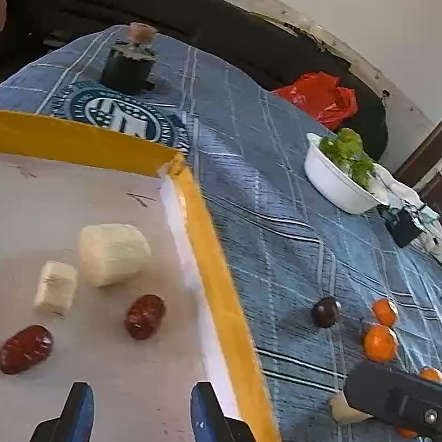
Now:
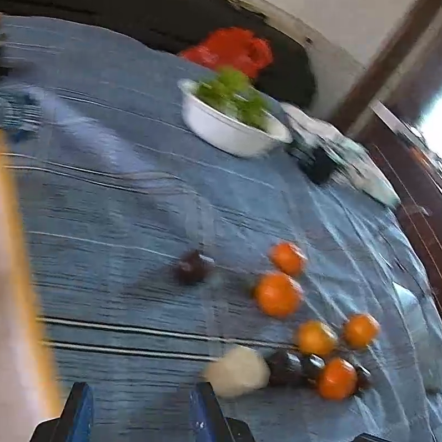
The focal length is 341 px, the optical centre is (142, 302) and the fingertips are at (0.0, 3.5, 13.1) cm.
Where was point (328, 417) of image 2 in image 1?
out of view
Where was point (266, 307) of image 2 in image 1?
[370, 353]
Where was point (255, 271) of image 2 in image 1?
[363, 321]
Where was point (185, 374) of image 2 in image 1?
[318, 401]
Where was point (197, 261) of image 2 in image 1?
[331, 307]
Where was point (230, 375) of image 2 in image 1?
[345, 405]
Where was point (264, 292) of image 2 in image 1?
[370, 340]
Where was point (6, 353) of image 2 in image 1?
[199, 370]
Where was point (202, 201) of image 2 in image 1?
[327, 251]
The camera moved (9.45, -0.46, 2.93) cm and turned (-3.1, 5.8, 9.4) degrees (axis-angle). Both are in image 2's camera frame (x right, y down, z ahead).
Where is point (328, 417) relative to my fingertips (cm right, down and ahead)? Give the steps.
Same point in image 1: out of view, so can't triangulate
Depth ≈ 24.4 cm
Right of the camera ≈ 15.6 cm
Down from the camera ≈ 9.6 cm
Offset = (right, down, depth) − fingertips = (15.6, 9.6, 24.4) − (0.0, 3.5, 13.1) = (15.6, 6.1, 11.3) cm
Is that point where the fingertips would close? no
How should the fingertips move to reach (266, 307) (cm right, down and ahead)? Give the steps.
Same point in image 1: (370, 353)
Lens distortion: too large to triangulate
Depth ≈ 26.5 cm
Right of the camera ≈ 10.0 cm
Down from the camera ≈ 0.4 cm
Offset = (right, down, depth) − fingertips = (10.0, 0.4, 26.5) − (0.0, 3.5, 13.1) = (10.0, -3.1, 13.4) cm
Is that point where the fingertips would close? no
